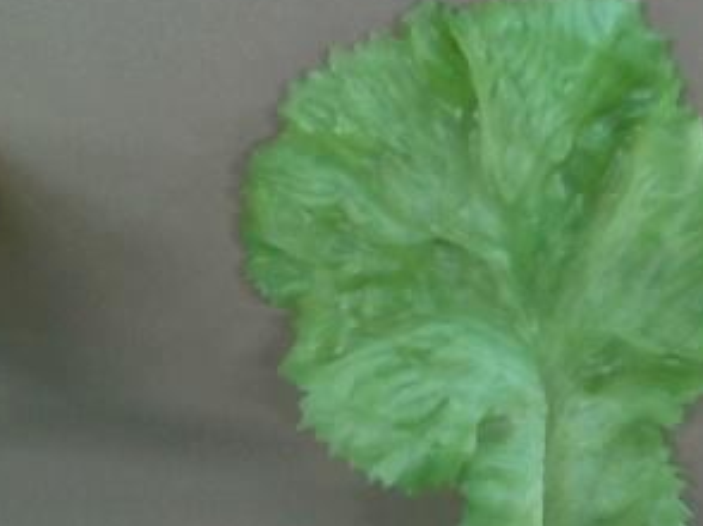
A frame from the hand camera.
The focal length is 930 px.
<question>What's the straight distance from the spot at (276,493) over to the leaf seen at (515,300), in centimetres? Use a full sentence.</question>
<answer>The distance of the spot at (276,493) from the leaf seen at (515,300) is about 8.2 cm.</answer>
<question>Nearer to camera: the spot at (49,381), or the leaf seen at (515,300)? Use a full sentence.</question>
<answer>Of the leaf seen at (515,300) and the spot at (49,381), the one nearer the lens is the leaf seen at (515,300).</answer>
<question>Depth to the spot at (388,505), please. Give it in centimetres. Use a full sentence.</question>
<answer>Along the camera's viewing axis, the spot at (388,505) is 24.1 cm out.</answer>
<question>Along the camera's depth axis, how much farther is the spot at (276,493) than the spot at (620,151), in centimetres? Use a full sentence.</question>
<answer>The front-to-back separation from the spot at (620,151) back to the spot at (276,493) is 4.1 cm.</answer>
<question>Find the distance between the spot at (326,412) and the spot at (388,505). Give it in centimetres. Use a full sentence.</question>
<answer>The distance separating the spot at (326,412) and the spot at (388,505) is roughly 4.5 cm.</answer>
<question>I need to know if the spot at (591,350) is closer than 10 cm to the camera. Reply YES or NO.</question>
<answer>NO</answer>
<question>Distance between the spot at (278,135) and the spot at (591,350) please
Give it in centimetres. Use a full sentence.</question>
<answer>The spot at (278,135) and the spot at (591,350) sit about 8.9 cm from each other.</answer>
